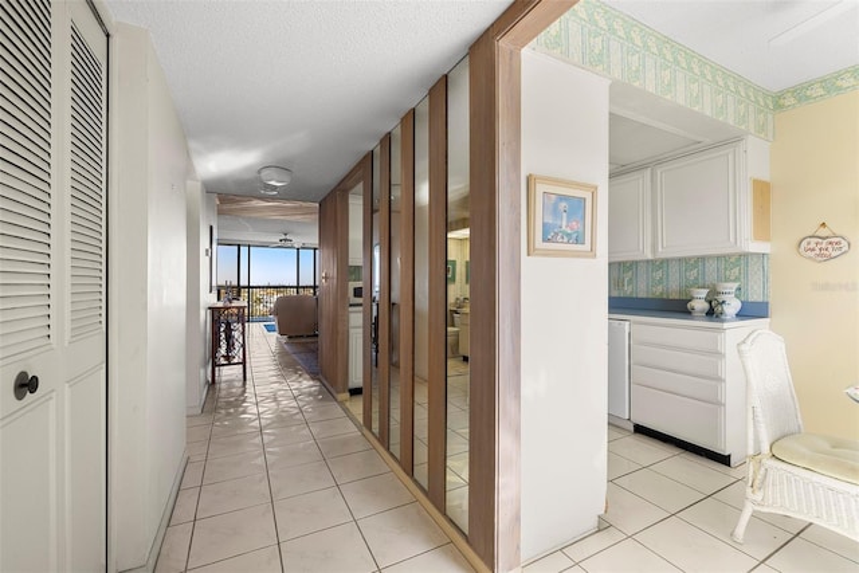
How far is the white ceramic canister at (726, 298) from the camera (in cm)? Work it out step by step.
Opposite edges: (726, 282), (726, 319)
Physical size: about 28.5 cm
Apparent size = 319 - 282 = 37 px
Focal length: about 380 px
Distance = focal length * physical size / apparent size = 380 * 28.5 / 37 = 292.7 cm
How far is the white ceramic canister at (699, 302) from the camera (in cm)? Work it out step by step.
Opposite edges: (698, 287), (698, 316)
Physical size: about 23.0 cm
Apparent size = 316 - 287 = 29 px
Distance = focal length * physical size / apparent size = 380 * 23.0 / 29 = 301.4 cm
